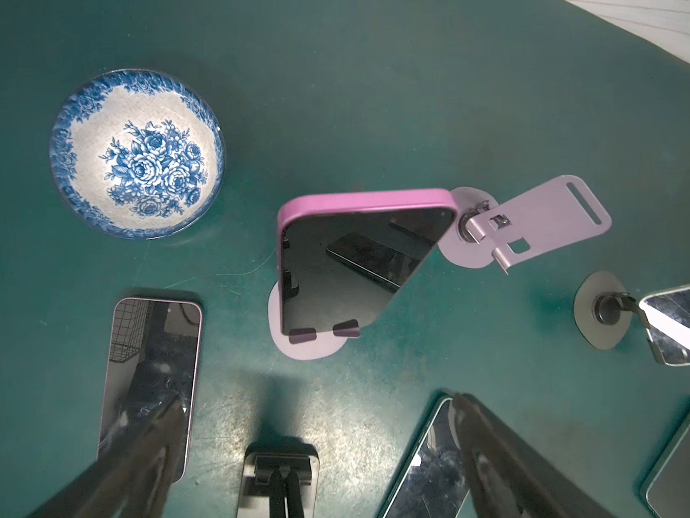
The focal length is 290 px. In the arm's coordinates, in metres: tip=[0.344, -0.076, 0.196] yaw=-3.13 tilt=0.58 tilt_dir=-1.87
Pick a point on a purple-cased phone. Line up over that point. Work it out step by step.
Purple-cased phone: pixel (312, 206)
Going straight down, the gripper lands at: (286, 337)
Offset right in the picture ≈ -0.002 m
Offset up in the picture ≈ 0.065 m
Picture right, in the arm's axes = (cos(yaw), sin(yaw)) = (cos(-3.13), sin(-3.13)) = (-1.000, -0.012)
Picture up, in the arm's axes = (-sin(yaw), cos(yaw)) = (0.012, -1.000)
Move = offset right × picture right + offset up × picture up = -0.002 × (-1.000, -0.012) + 0.065 × (0.012, -1.000) = (0.003, -0.065) m
Target = tip + move = (0.344, -0.076) + (0.003, -0.065) = (0.347, -0.141) m
Length of the move = √(0.003² + (-0.065)²) = 0.065 m
Lined up before moving (within 0.02 m)? 0.065 ≥ 0.02, so no
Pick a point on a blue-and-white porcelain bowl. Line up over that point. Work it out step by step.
Blue-and-white porcelain bowl: pixel (137, 144)
Going straight down, the gripper lands at: (286, 337)
Offset right in the picture ≈ -0.124 m
Offset up in the picture ≈ 0.148 m
Picture right, in the arm's axes = (cos(yaw), sin(yaw)) = (cos(-3.13), sin(-3.13)) = (-1.000, -0.012)
Picture up, in the arm's axes = (-sin(yaw), cos(yaw)) = (0.012, -1.000)
Move = offset right × picture right + offset up × picture up = -0.124 × (-1.000, -0.012) + 0.148 × (0.012, -1.000) = (0.126, -0.147) m
Target = tip + move = (0.344, -0.076) + (0.126, -0.147) = (0.470, -0.223) m
Length of the move = √(0.126² + (-0.147)²) = 0.194 m
Lined up before moving (within 0.02 m)? 0.194 ≥ 0.02, so no
